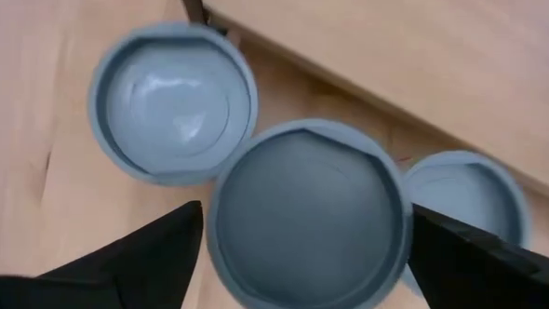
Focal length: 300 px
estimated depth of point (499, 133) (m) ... 0.142
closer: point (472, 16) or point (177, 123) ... point (177, 123)
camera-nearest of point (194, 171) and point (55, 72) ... point (194, 171)
